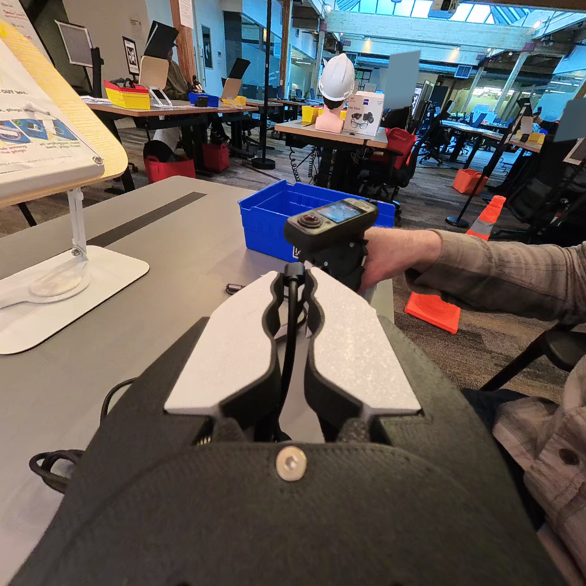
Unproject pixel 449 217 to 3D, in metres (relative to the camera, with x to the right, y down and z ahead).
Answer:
(1.898, -0.917, 2.983)

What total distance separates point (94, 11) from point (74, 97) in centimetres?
797.3

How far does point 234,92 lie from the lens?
10.367 feet

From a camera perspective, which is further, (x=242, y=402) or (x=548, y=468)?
(x=548, y=468)

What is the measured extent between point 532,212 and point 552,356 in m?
2.505

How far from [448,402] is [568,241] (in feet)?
9.318

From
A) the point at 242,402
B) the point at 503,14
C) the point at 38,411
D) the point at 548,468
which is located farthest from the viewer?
the point at 503,14

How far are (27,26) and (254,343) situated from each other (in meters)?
2.012

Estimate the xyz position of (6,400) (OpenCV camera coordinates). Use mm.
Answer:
(-301, 113, 258)

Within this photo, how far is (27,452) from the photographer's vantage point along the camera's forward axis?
226 mm

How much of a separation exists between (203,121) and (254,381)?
10.787 ft

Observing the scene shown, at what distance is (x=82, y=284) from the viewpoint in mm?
392

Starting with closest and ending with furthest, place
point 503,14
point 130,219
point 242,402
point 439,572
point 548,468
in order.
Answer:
point 439,572, point 242,402, point 548,468, point 130,219, point 503,14

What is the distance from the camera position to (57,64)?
4246 millimetres

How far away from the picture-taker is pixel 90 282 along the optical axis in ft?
1.324

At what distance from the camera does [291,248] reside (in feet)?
1.598

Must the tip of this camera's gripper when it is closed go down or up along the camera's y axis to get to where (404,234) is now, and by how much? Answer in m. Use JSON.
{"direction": "up", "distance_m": 0.063}

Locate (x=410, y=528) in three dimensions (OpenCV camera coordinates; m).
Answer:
(0.020, 0.039, 0.041)

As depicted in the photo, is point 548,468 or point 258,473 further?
point 548,468

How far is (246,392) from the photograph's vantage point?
0.218 feet

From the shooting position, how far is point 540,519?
0.233 meters

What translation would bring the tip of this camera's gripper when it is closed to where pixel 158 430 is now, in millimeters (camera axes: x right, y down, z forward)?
(-32, 43, -85)

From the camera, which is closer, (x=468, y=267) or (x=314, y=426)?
(x=314, y=426)

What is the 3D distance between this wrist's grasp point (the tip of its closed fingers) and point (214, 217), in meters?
0.579

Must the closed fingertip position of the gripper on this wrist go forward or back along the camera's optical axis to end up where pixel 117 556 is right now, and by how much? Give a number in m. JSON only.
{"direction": "back", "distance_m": 0.104}

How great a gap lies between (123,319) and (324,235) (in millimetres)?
316

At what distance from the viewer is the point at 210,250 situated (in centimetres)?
52.2
